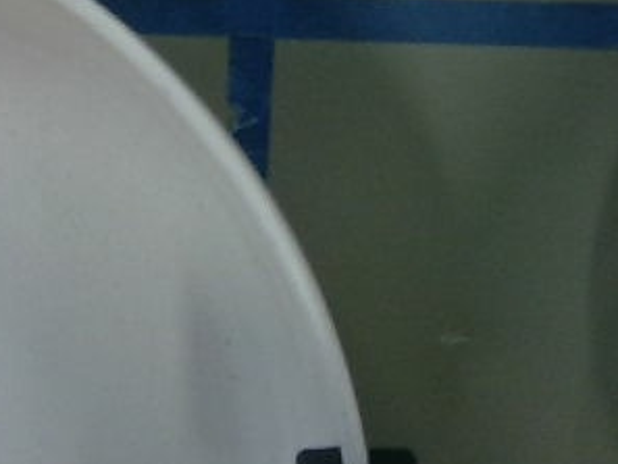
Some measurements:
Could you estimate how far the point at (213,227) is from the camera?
16.4cm

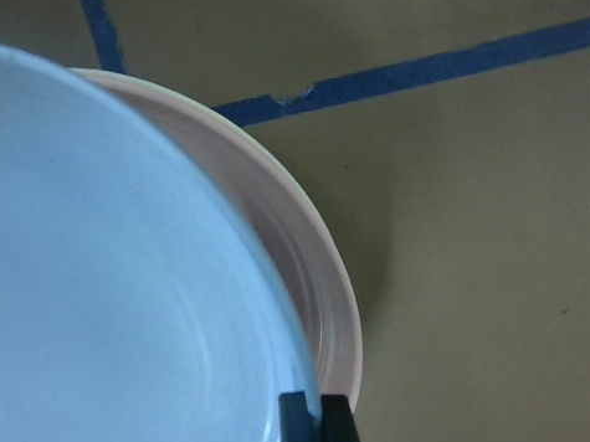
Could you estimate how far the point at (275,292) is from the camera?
18.3cm

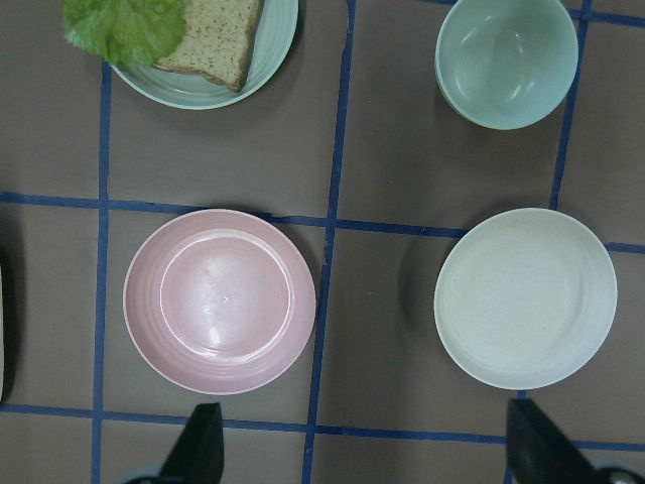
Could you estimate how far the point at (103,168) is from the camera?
49.2cm

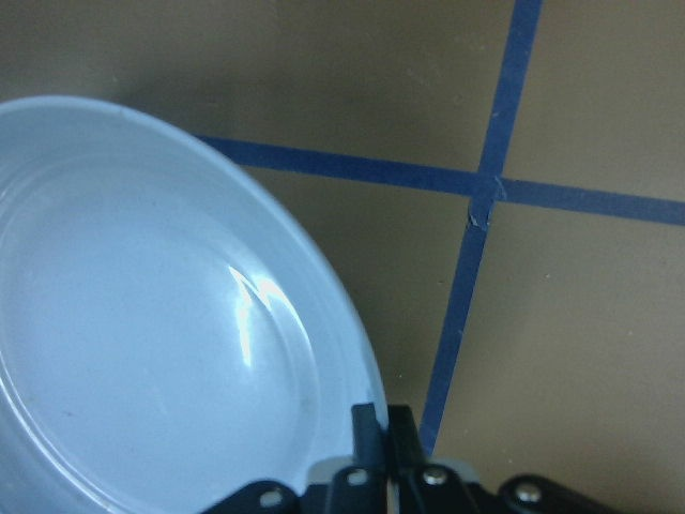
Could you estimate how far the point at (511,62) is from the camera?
19.0cm

